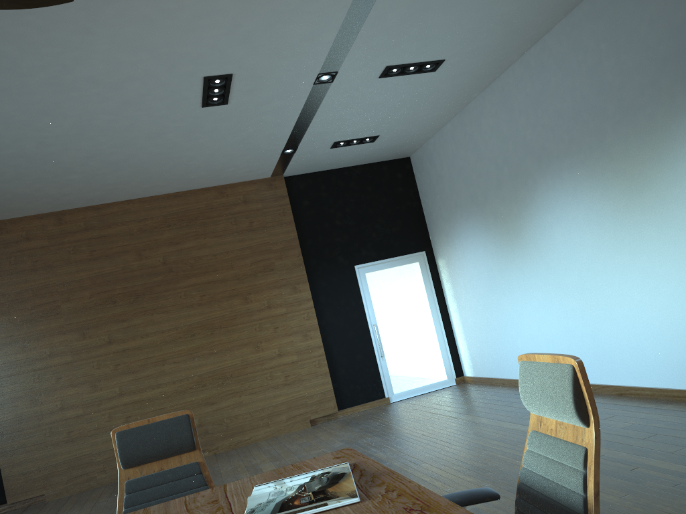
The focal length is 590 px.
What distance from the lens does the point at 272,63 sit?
521cm

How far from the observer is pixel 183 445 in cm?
293

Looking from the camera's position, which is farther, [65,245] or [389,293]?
[389,293]

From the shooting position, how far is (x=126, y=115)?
18.2 ft

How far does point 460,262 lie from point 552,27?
3.63 meters

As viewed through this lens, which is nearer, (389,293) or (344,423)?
(344,423)

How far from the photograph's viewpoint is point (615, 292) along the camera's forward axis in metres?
5.79

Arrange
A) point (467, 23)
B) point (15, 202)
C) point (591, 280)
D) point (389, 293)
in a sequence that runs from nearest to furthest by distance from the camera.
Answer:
point (467, 23) < point (591, 280) < point (15, 202) < point (389, 293)

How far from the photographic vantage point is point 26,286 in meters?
7.83

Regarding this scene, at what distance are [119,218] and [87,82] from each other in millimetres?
3675

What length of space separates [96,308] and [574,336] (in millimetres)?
6073

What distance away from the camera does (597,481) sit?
5.35 ft

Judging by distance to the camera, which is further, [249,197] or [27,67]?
[249,197]

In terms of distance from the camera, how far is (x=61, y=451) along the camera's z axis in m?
7.70

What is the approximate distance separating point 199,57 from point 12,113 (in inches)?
66.3

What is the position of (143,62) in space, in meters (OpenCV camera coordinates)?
(-1.57, -1.75, 4.67)

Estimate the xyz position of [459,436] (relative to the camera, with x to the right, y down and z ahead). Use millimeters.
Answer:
(1154, 1507, 5893)

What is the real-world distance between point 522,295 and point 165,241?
16.0 feet

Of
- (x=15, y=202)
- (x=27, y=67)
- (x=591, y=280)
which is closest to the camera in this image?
(x=27, y=67)

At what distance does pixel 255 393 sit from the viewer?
8.42m

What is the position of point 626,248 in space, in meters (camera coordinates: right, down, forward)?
(2.65, -0.33, 5.54)

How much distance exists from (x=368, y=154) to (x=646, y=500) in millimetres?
6530

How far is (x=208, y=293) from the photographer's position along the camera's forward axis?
8419mm
